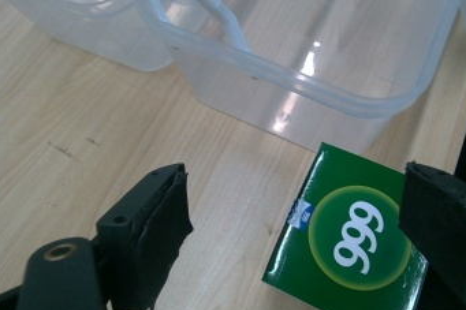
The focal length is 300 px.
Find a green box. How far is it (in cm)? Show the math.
Position in the image: (347, 264)
Endpoints: (290, 212), (425, 270)
Size in pixels = sqrt((425 - 290)**2 + (270 - 212)**2) = 147 px
Physical size ~ 7.3 cm
Distance from the camera = focal length * physical size / size in pixels = 300 * 7.3 / 147 = 14.9 cm
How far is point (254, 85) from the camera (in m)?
0.193
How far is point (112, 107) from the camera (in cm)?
27.2
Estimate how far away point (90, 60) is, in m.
0.289
